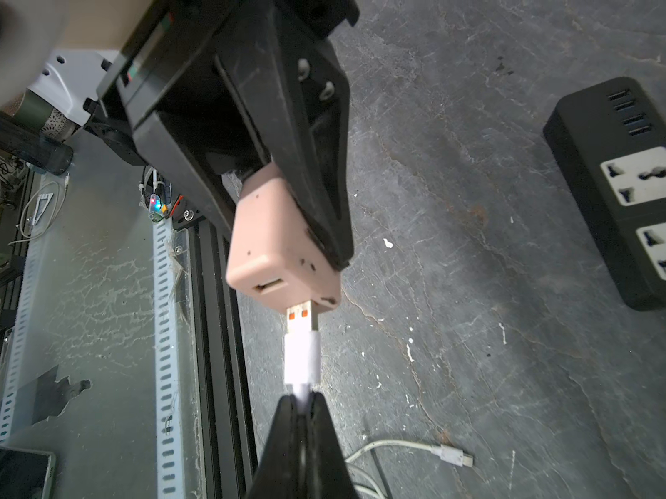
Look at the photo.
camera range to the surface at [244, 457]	27.9 cm
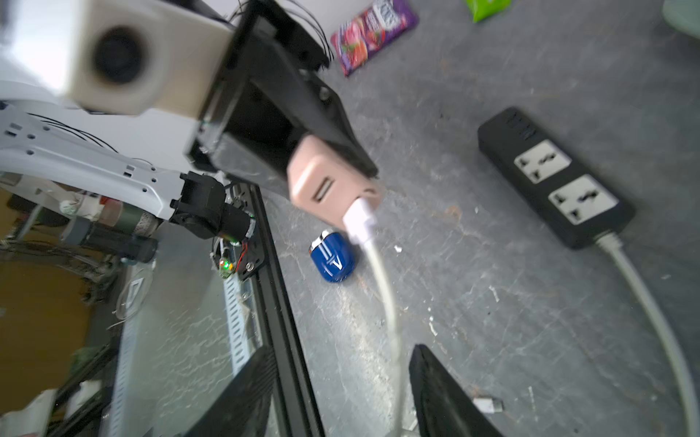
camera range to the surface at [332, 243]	34.9 cm
